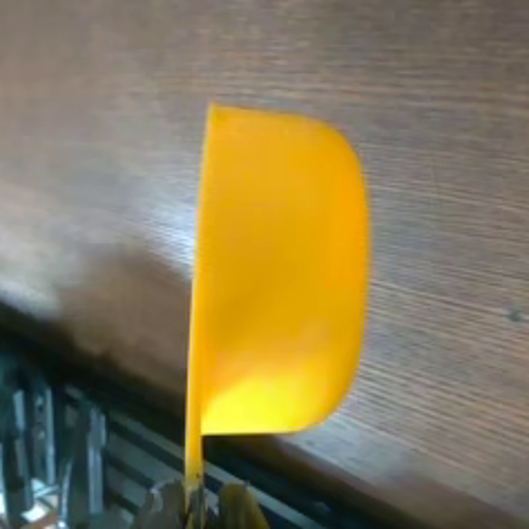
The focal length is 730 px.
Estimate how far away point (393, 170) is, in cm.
24.4
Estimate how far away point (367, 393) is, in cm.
26.8
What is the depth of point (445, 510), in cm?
25.1
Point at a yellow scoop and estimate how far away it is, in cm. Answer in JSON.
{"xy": [284, 222], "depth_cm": 11.5}
